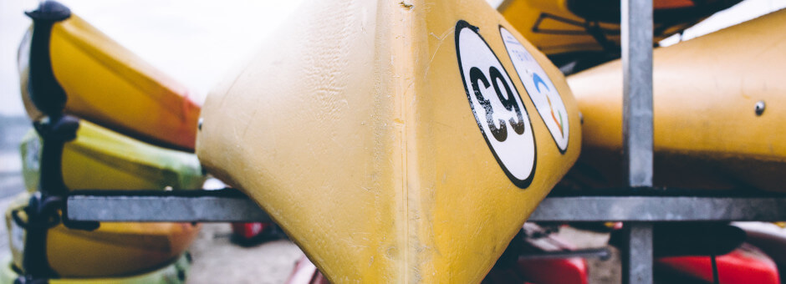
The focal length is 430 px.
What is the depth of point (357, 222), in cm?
39.0
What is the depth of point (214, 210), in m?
0.569
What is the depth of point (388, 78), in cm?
38.1
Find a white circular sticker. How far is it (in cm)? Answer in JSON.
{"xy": [496, 106], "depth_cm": 46.0}
